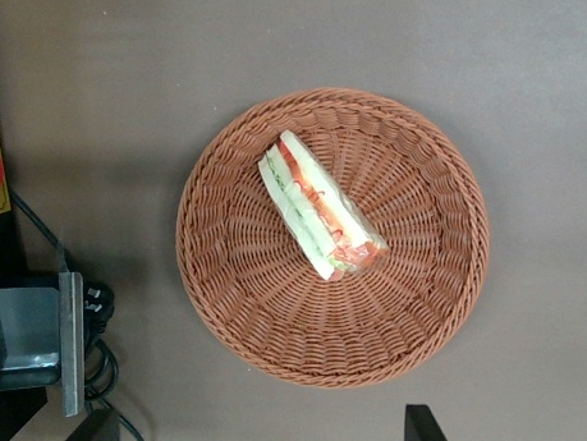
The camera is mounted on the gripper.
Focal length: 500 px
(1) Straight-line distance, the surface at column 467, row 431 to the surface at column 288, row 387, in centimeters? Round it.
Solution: 21 centimeters
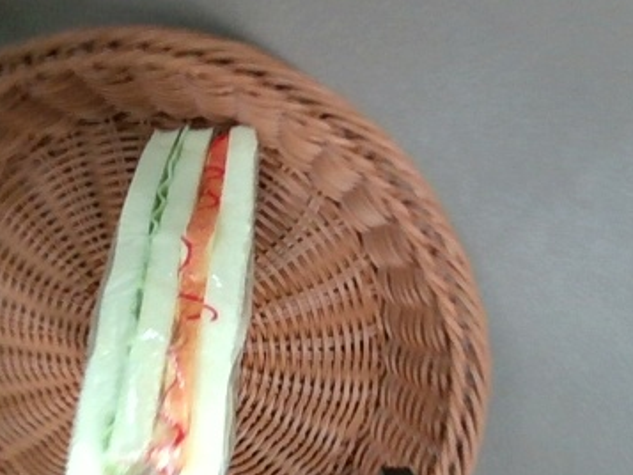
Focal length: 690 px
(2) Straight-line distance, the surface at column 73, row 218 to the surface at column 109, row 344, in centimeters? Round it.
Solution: 10 centimeters
